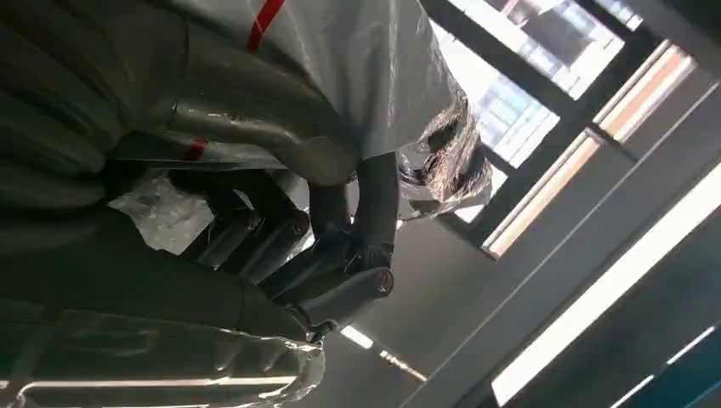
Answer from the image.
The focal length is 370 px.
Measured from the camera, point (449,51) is 230 cm away.
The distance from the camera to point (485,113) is 230 cm.
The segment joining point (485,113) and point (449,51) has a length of 45 cm.
